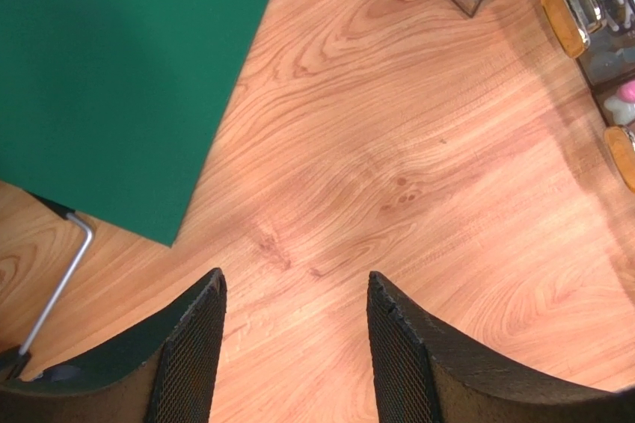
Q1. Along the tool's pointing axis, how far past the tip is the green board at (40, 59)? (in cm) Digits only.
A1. 18.2

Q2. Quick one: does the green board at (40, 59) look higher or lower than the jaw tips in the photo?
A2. higher

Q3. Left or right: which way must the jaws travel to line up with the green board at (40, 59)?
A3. left

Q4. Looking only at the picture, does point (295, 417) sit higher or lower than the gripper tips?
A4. lower

